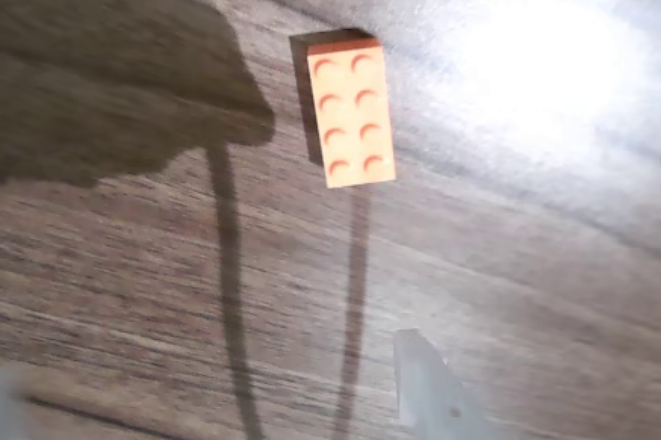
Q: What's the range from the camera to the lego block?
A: Around 124 mm
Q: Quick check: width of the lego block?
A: Around 17 mm
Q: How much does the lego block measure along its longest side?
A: Around 35 mm
